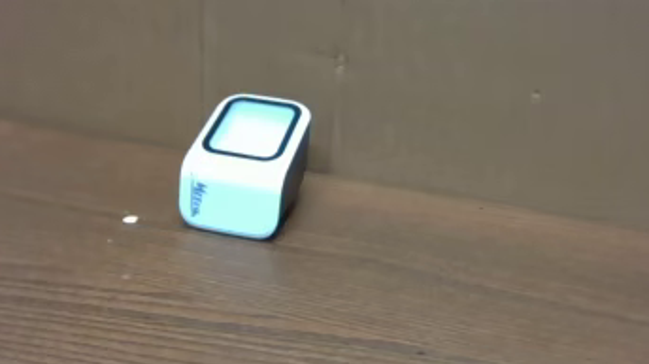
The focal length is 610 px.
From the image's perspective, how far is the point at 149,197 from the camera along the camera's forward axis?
58.8cm

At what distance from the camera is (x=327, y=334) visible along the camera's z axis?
411 mm

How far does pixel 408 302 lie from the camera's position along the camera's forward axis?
45.2 cm

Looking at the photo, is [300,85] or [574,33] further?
[300,85]

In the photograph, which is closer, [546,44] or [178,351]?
[178,351]

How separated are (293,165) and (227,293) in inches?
5.46

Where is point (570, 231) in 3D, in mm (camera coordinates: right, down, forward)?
(238, 48, 583)

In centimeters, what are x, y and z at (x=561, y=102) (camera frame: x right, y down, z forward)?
(22.6, -7.5, 57.8)

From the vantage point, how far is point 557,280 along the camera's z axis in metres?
0.498

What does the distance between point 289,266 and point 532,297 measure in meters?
0.193

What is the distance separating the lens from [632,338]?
1.410 feet

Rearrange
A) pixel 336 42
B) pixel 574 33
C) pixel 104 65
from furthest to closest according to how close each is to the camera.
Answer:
pixel 104 65 > pixel 336 42 > pixel 574 33

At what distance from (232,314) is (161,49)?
1.178 feet

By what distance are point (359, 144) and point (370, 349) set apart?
0.956 ft

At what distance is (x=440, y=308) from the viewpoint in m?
0.449

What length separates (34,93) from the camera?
737 mm

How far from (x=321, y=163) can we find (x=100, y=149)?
245 millimetres

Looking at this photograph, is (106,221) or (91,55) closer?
(106,221)

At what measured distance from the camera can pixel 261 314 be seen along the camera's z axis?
42.7 centimetres

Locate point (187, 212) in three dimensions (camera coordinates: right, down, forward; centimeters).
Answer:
(-11.7, 2.6, 52.9)

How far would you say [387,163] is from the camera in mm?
648

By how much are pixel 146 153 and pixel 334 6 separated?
0.861ft

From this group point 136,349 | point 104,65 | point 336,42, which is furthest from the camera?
point 104,65
